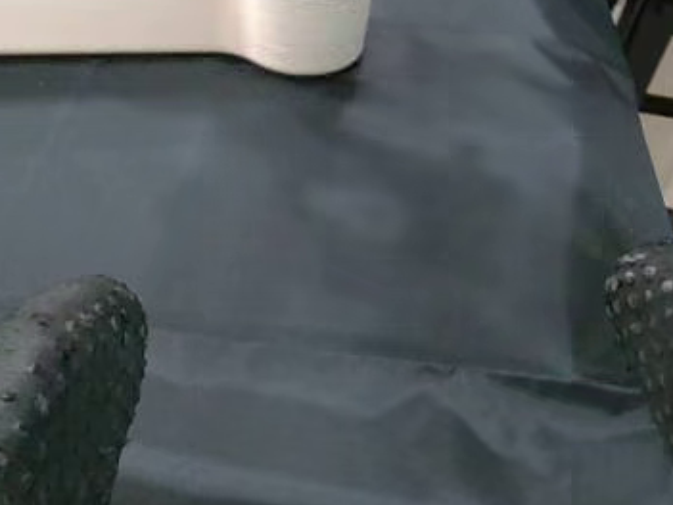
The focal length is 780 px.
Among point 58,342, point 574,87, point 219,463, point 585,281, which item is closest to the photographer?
point 58,342

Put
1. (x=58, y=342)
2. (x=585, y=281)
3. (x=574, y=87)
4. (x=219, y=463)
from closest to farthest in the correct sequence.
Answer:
(x=58, y=342)
(x=219, y=463)
(x=585, y=281)
(x=574, y=87)

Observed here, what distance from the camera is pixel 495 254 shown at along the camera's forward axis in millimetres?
307

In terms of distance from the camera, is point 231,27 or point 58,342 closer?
point 58,342

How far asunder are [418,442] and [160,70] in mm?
227

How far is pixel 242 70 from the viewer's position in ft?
1.245

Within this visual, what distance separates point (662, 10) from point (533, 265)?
0.411 metres

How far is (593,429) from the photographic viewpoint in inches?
9.88

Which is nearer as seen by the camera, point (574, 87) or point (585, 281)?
point (585, 281)

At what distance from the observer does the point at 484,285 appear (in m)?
0.293

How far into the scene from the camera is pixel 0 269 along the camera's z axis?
0.276 m

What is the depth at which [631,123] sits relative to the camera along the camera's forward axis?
39.0 cm

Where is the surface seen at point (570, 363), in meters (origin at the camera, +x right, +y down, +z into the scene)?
(0.082, 0.039, 0.269)

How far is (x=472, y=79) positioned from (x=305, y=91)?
9.2cm

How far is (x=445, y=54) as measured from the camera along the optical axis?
1.372 ft

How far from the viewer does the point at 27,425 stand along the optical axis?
0.069 m

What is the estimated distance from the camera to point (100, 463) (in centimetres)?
8.4

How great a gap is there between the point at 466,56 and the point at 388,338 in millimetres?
210

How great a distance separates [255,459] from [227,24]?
208 millimetres

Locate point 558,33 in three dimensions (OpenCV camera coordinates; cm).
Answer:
(13.1, -12.8, 44.7)

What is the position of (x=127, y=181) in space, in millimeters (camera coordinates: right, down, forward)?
(-86, -29, 319)

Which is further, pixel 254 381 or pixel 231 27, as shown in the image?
pixel 231 27
